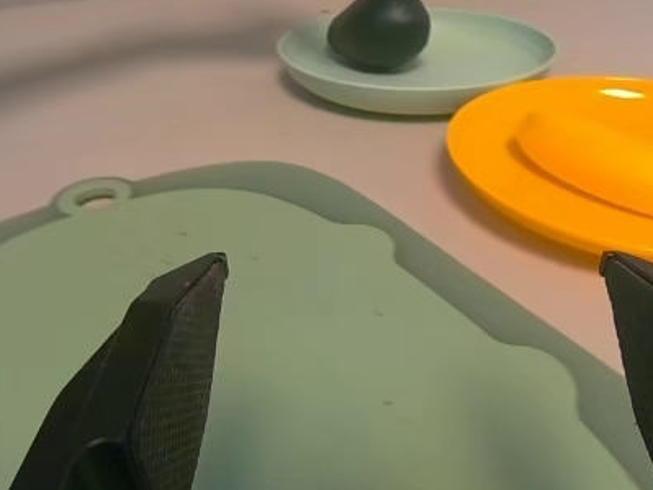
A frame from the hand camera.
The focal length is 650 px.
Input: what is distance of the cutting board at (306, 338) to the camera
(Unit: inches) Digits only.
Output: 8.6
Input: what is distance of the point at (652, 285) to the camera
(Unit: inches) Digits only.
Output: 4.2
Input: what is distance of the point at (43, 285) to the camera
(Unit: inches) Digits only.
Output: 9.5
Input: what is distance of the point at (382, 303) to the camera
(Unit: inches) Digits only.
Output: 9.1
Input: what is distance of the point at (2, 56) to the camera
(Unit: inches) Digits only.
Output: 18.0
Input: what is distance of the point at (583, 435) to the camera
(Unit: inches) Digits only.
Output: 7.3
